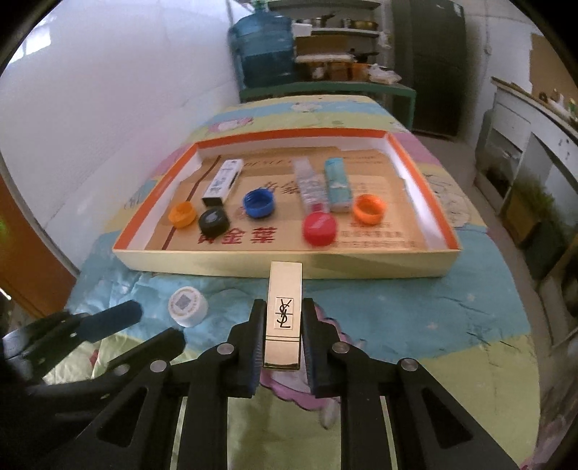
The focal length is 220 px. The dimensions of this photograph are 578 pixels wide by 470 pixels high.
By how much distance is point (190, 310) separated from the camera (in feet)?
0.472

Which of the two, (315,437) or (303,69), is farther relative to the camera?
(303,69)

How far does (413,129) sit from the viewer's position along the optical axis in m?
1.555

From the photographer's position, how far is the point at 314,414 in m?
0.101

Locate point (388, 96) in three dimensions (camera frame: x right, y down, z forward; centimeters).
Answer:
(99.0, -144.0, 160.0)

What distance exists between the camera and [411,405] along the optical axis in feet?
0.145

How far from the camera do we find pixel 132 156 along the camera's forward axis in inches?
11.89

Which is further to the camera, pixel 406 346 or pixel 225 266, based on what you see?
pixel 225 266

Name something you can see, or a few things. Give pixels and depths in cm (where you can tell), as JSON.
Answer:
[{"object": "red cap", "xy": [320, 227], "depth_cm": 17.8}, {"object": "soft quilted blanket", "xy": [415, 318], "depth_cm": 13.1}, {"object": "black cap", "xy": [213, 221], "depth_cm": 19.9}, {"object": "blue cap", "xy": [258, 204], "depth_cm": 21.3}, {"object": "orange ring-shaped cap", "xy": [368, 209]}, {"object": "glossy gold rectangular case", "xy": [284, 318], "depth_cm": 10.5}]

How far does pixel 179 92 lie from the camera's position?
403 mm

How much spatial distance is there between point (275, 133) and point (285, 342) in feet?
0.935

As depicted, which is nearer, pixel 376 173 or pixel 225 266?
pixel 225 266

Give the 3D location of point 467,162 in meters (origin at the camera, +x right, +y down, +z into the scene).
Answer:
(1.451, -0.681, 1.235)

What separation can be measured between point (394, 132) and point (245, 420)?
1.504ft

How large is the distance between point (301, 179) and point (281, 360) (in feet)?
0.554

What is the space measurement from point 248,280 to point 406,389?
0.135 meters

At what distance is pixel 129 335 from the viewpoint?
0.463 feet

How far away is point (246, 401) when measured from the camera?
110mm
